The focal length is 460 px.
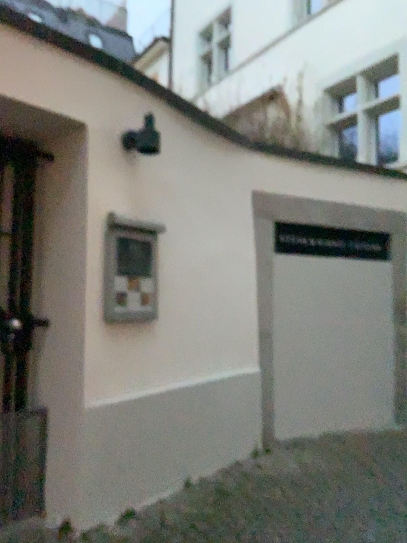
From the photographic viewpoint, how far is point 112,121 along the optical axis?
257 centimetres

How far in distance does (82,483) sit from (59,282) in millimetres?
1062

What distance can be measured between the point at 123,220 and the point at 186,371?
109 centimetres

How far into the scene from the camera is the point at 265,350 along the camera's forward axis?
3.78m

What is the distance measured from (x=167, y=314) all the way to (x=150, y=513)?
3.66 ft

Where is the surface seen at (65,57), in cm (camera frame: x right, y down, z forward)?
(-71, -107, 237)

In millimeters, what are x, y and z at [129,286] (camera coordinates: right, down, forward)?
(-406, 115, 2541)

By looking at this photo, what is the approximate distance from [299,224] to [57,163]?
2268mm

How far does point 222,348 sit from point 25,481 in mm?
1506

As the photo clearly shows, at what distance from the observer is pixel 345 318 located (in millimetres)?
4273

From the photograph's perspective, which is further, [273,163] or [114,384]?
[273,163]

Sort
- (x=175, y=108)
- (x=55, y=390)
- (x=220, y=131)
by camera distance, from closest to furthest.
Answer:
1. (x=55, y=390)
2. (x=175, y=108)
3. (x=220, y=131)

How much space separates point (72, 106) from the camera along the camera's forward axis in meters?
2.38

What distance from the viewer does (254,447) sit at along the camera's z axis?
352cm

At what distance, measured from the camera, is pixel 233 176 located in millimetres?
3662

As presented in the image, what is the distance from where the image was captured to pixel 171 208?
2.98 meters

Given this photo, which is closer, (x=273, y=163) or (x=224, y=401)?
(x=224, y=401)

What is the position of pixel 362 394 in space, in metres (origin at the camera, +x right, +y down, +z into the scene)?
(1.50, 1.21, 4.31)

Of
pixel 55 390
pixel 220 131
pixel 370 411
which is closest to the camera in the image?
pixel 55 390

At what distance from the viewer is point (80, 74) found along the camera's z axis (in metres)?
2.43

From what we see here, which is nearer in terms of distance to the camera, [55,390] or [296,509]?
[55,390]

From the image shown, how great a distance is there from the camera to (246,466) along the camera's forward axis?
3273 mm

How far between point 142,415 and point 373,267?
9.43 feet
